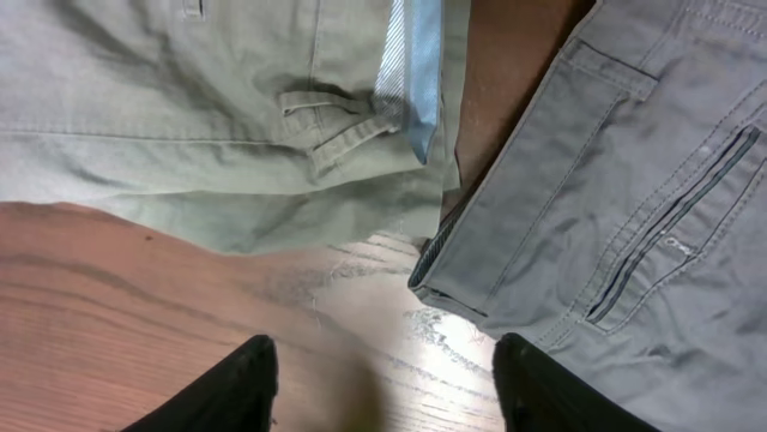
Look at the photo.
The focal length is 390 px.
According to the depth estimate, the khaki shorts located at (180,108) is 0.197 m from the camera.
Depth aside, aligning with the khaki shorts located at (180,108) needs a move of 0.104 m to the left and 0.035 m up.
